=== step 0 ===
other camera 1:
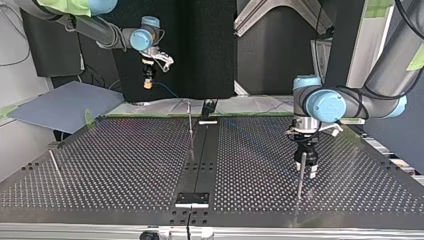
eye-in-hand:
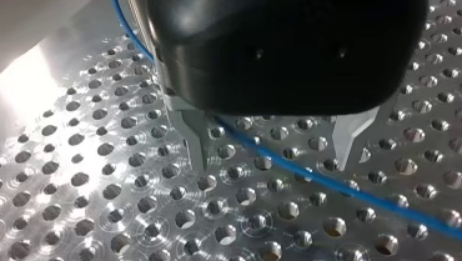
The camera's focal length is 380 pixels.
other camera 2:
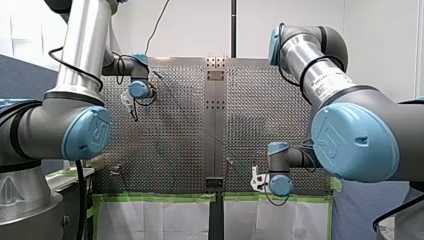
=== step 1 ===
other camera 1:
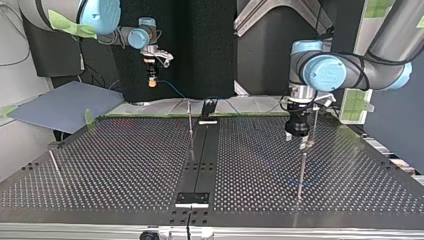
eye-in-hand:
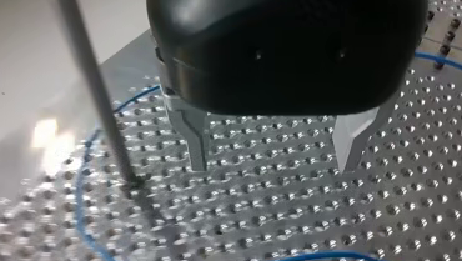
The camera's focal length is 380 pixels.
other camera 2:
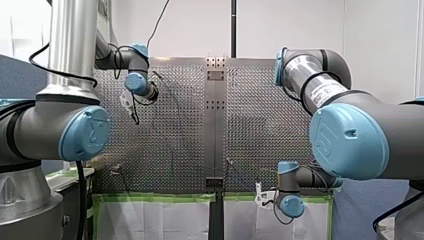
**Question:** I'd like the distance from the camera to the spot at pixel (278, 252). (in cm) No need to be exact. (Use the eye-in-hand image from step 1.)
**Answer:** 25 cm.

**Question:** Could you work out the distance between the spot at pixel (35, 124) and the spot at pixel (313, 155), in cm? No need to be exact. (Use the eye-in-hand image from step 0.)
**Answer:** 16 cm.

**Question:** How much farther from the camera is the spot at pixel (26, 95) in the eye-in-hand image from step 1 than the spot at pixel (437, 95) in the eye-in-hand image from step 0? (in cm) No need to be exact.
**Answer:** 16 cm.

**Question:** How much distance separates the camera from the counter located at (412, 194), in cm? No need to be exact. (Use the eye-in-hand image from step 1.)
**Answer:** 28 cm.

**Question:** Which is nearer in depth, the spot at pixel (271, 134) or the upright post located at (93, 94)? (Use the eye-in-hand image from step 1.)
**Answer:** The upright post located at (93, 94).

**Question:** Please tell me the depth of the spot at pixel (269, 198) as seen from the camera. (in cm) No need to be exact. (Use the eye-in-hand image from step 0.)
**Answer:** 17 cm.

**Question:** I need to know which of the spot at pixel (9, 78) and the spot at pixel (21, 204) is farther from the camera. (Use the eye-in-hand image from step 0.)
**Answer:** The spot at pixel (9, 78).

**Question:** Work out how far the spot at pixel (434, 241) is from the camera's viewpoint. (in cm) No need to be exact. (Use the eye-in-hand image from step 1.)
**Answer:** 26 cm.

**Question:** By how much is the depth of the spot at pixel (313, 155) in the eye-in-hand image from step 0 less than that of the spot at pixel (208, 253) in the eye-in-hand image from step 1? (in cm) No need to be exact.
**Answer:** 7 cm.

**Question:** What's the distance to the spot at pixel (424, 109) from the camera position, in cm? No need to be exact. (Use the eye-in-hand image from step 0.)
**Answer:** 19 cm.

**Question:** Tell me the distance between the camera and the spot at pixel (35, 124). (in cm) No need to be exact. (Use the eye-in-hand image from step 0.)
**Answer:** 22 cm.

